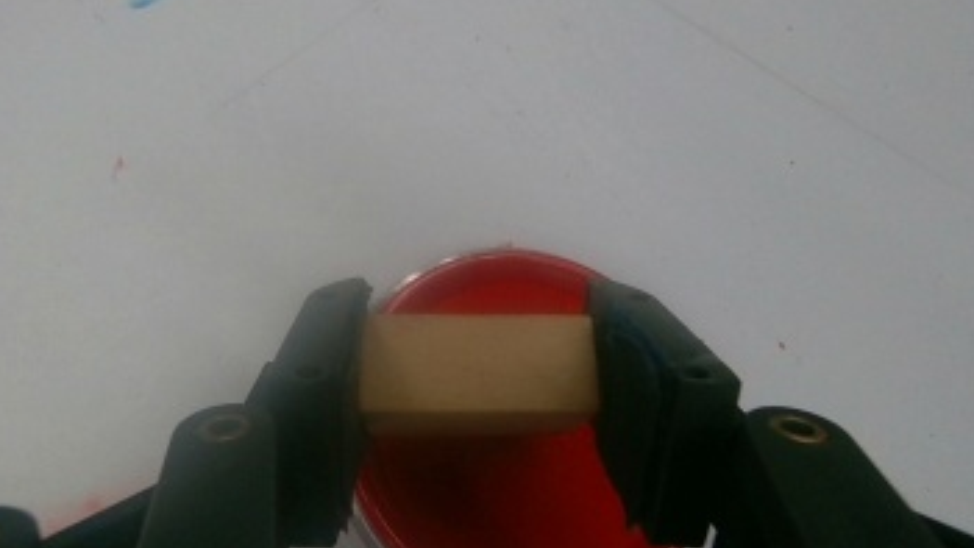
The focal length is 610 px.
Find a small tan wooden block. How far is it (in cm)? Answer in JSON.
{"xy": [480, 376], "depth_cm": 8.7}
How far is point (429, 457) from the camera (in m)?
0.12
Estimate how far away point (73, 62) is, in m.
0.17
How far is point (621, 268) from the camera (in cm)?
15.7
